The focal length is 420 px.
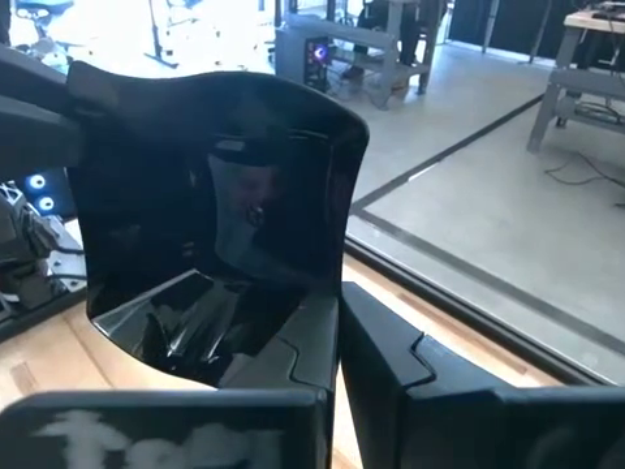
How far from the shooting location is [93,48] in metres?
4.077

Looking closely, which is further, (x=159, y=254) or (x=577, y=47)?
(x=577, y=47)

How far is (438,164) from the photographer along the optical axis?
8.959ft

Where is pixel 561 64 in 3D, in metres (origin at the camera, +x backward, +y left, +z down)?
(-2.613, -1.541, -1.051)

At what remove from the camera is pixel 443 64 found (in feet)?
14.905

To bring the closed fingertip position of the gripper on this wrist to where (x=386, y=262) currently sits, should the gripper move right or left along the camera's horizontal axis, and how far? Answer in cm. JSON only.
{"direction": "right", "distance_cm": 9.5}

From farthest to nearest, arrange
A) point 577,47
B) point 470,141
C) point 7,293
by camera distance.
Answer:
1. point 470,141
2. point 577,47
3. point 7,293

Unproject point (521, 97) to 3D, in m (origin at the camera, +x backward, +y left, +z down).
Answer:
(-3.804, -1.876, -1.235)

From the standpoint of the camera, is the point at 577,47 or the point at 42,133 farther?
the point at 577,47

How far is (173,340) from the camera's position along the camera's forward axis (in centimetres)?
13.9

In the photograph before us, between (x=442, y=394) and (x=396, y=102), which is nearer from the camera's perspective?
(x=442, y=394)

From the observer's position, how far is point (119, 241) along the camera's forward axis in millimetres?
140

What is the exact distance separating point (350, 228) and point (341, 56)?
2101 millimetres

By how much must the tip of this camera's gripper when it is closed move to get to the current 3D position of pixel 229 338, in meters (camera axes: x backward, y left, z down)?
(-0.027, 0.035, 0.016)

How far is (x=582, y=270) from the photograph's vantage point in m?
1.956

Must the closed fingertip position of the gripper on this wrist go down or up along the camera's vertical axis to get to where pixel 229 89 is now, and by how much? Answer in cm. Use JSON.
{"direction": "up", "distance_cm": 5.7}

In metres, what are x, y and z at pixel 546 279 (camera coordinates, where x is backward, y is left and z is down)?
(-1.898, -1.041, 0.200)

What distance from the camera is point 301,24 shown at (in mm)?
3430

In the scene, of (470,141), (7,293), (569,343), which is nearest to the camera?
(7,293)

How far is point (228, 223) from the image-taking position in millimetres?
134

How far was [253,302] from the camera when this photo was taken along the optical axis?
138 millimetres

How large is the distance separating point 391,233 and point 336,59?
2.157 m

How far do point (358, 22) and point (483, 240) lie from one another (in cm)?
222.5

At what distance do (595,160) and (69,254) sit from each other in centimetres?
317.7

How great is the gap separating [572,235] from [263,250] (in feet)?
8.015

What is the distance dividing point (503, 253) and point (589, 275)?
0.373 meters

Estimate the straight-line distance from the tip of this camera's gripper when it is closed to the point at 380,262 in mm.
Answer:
502
